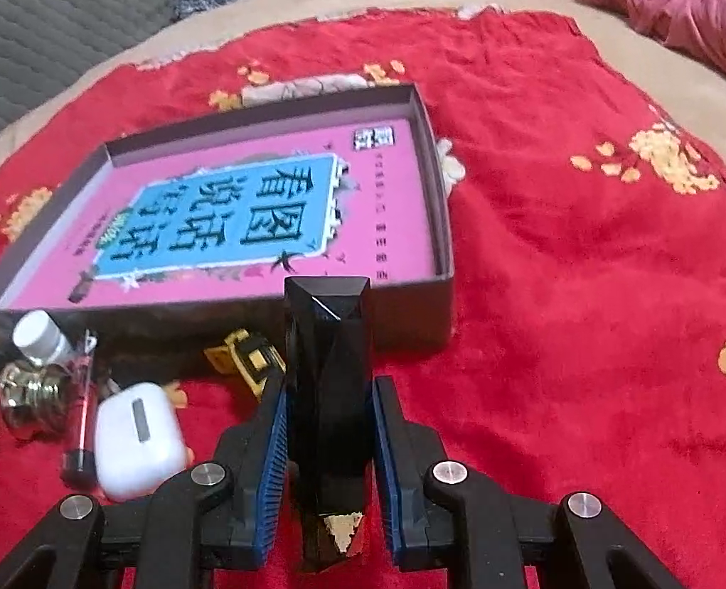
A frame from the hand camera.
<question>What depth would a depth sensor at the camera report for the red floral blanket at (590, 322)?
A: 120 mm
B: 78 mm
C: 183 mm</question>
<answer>C</answer>
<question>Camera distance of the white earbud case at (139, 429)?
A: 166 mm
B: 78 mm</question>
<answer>A</answer>
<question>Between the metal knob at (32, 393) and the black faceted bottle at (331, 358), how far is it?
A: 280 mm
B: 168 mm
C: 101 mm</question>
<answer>B</answer>
